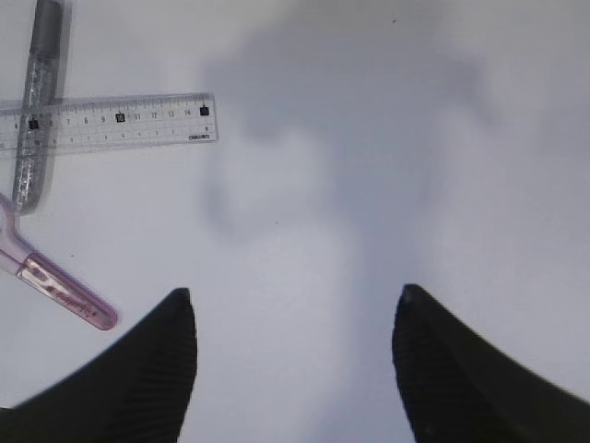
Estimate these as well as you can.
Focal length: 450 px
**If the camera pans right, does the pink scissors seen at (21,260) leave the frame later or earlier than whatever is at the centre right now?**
earlier

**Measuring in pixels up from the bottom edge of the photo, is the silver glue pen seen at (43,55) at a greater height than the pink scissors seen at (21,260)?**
yes

